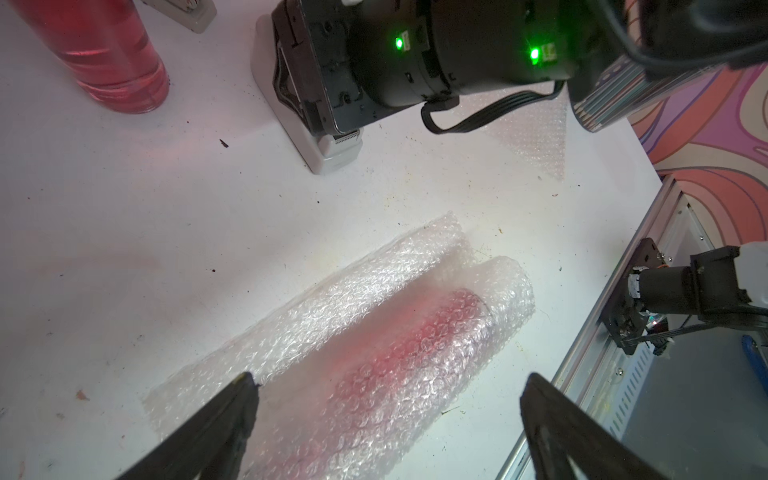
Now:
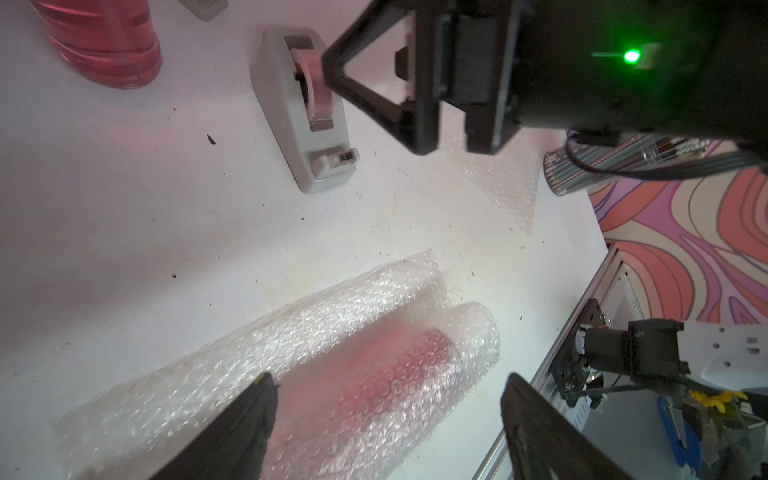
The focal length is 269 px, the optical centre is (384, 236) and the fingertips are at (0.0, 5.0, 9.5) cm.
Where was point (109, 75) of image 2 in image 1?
[128, 103]
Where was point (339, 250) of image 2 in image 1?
[357, 226]
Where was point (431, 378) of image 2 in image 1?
[460, 333]
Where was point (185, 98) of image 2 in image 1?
[195, 110]
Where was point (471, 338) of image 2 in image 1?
[499, 291]
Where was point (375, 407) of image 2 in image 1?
[406, 364]
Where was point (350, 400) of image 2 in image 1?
[382, 360]
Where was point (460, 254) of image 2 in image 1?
[484, 213]
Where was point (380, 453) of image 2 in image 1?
[417, 405]
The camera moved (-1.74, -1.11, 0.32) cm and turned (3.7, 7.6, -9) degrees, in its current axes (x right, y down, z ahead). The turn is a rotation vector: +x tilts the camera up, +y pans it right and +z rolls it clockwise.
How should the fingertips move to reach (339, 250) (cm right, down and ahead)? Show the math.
In image 1: (357, 226)
Lens distortion: small
With the camera's turn undone = (357, 226) rotated by (-3.7, -7.6, 9) degrees = (321, 236)
Shift in x = 321 - 339 = -18 px
Pixels from centre = 321 - 384 = -63 px
Depth = (focal length · move right - pixels from centre · move ahead) / shift = (269 · (-1.74) - (-63) · 0.32) / (-18) = (-468.06 - (-20.16)) / (-18) = -447.9 / (-18) = 24.9 cm
Right of the camera = (x - centre x) · depth / focal length = (339 - 384) · 24.9 / 269 = -4.2 cm
Down from the camera = (y - centre y) · depth / focal length = (250 - 236) · 24.9 / 269 = 1.3 cm
Offset = (right, down, depth) - fingertips = (-4.2, 1.3, 24.9) - (0.0, 5.0, 9.5) = (-4.2, -3.7, 15.4) cm
Between the fingers? no
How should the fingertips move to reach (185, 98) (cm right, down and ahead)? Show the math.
In image 1: (195, 110)
Lens distortion: small, but non-square pixels can throw off triangulation
Depth by eye ≈ 20.2 cm
Right of the camera ≈ -15.0 cm
Down from the camera ≈ -9.7 cm
Offset = (right, down, depth) - fingertips = (-15.0, -9.7, 20.2) - (0.0, 5.0, 9.5) = (-15.0, -14.7, 10.7) cm
Between the fingers? no
